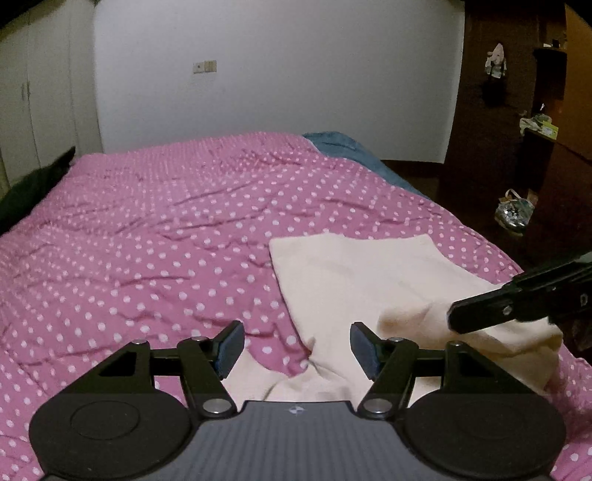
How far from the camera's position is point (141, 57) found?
1329 mm

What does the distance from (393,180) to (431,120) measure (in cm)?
210.8

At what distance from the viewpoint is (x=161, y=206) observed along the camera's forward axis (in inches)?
17.43

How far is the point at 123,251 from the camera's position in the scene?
346 millimetres

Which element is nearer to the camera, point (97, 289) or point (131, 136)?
point (97, 289)

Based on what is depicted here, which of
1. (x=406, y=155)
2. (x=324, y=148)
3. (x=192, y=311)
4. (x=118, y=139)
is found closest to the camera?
(x=192, y=311)

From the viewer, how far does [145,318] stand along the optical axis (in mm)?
262

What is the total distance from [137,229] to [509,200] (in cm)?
228.3

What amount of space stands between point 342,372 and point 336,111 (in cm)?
227.8

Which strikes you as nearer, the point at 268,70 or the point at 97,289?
the point at 97,289

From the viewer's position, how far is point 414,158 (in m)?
2.526

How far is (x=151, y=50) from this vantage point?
1.328 meters

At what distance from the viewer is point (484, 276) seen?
0.378 m

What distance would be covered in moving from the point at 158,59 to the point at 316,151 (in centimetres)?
154.8

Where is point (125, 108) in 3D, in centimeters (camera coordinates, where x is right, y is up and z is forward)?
(-128.0, 113.3, 152.6)

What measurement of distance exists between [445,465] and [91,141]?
2.213 metres

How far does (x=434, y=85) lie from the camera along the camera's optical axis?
2.032 m

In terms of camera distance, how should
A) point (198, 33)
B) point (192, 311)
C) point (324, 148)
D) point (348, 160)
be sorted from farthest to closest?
point (198, 33) > point (324, 148) > point (348, 160) > point (192, 311)

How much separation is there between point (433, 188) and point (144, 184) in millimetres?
2791

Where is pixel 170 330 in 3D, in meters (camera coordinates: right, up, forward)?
(-0.132, -0.073, 0.259)

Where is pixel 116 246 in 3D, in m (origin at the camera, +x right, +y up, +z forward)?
(-0.283, 0.021, 0.363)

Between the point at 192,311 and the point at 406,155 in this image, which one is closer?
the point at 192,311

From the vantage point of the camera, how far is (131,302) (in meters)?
0.270
